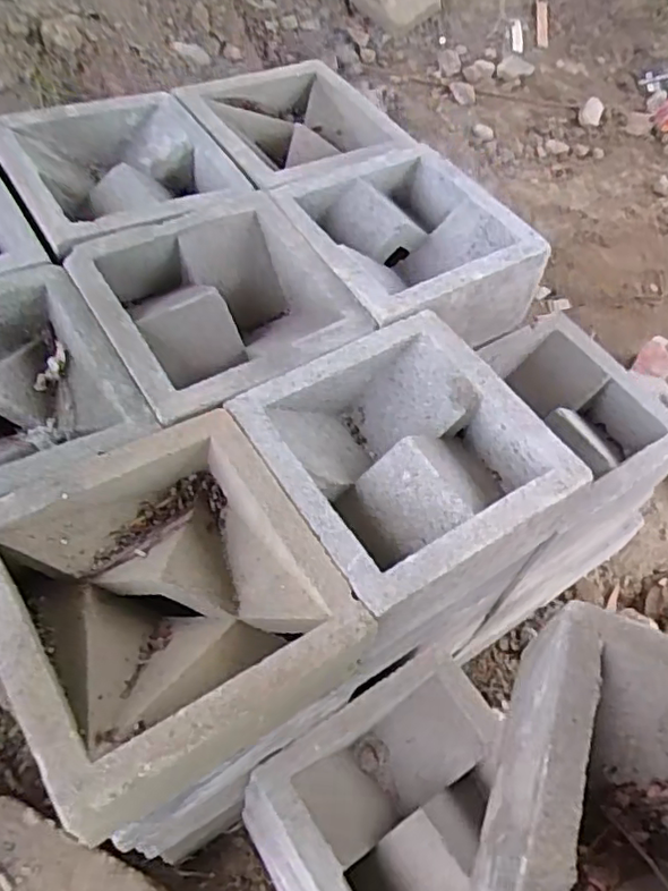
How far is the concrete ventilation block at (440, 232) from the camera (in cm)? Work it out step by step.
Endpoints: (326, 173), (518, 327)
Physical size ~ 24.3 cm
Apparent size = sqrt((518 - 326)**2 + (327 - 173)**2) = 246 px
Focal length ~ 680 px
Depth = focal length * physical size / apparent size = 680 * 24.3 / 246 = 67.2 cm
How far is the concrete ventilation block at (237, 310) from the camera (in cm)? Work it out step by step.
Endpoints: (117, 354), (319, 255)
Physical size ~ 19.3 cm
Apparent size = sqrt((319 - 117)**2 + (354 - 255)**2) = 225 px
Depth = focal length * physical size / apparent size = 680 * 19.3 / 225 = 58.3 cm
